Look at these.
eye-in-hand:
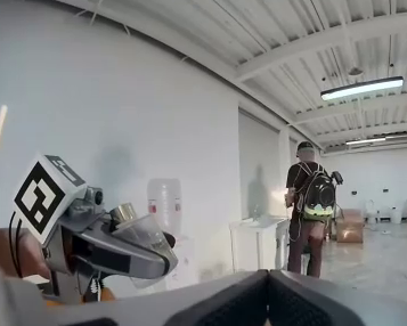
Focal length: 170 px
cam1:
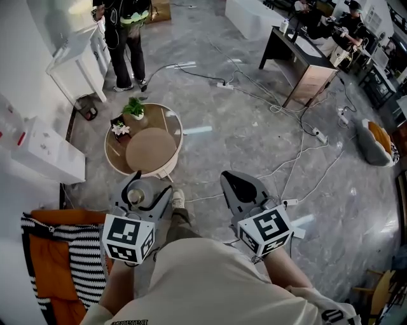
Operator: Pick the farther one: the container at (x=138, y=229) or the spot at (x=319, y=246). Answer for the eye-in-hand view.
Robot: spot at (x=319, y=246)
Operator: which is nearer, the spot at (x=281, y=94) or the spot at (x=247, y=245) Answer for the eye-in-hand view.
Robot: spot at (x=247, y=245)
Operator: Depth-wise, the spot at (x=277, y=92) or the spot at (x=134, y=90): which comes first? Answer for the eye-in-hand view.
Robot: spot at (x=134, y=90)
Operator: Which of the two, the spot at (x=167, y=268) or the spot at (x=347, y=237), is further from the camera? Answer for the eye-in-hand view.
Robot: spot at (x=347, y=237)
